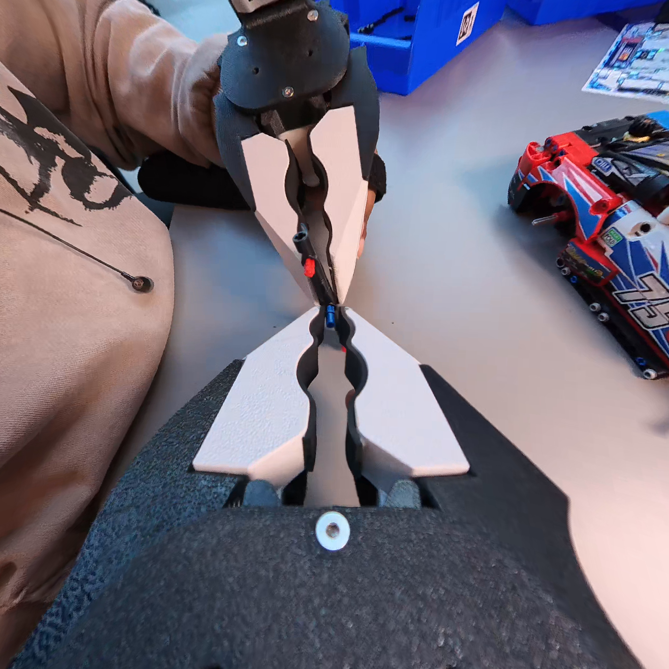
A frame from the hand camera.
<question>Depth-wise, which is further back, the surface at (4, 51) or the surface at (38, 483)?
(a) the surface at (38, 483)
(b) the surface at (4, 51)</question>
<answer>(b) the surface at (4, 51)</answer>
<question>I wonder if the surface at (10, 464) is further away from the camera than the surface at (226, 323).
(a) Yes
(b) No</question>
<answer>(b) No</answer>
<question>Quick check: how far is the surface at (433, 99) from the surface at (600, 541)?
(a) 0.08 m
(b) 0.25 m
(c) 0.44 m
(d) 0.14 m</question>
<answer>(c) 0.44 m</answer>
<question>Depth reading at the surface at (433, 99)?
(a) 0.54 m
(b) 0.22 m
(c) 0.14 m
(d) 0.34 m</question>
<answer>(d) 0.34 m</answer>
<question>Which one is deeper in the image, the surface at (600, 541) or the surface at (529, 123)?
(a) the surface at (600, 541)
(b) the surface at (529, 123)</question>
<answer>(b) the surface at (529, 123)</answer>
<question>Give me the direct distance from the surface at (10, 464) to the surface at (226, 323).
(a) 0.52 m
(b) 0.26 m
(c) 1.05 m
(d) 0.13 m</question>
<answer>(d) 0.13 m</answer>
